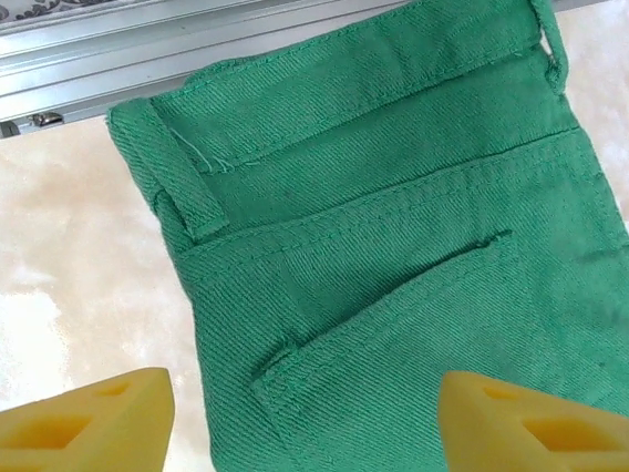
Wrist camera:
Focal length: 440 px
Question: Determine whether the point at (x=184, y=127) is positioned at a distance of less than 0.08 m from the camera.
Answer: no

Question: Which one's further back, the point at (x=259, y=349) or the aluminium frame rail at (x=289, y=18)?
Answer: The aluminium frame rail at (x=289, y=18) is further away.

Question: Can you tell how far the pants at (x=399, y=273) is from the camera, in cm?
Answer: I'd say 17.4 cm.

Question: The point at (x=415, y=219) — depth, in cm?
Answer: Maybe 17.4 cm.

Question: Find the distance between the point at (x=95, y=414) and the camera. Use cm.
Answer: It's roughly 7.0 cm from the lens.

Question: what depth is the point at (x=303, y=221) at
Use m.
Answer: It's roughly 0.165 m from the lens.

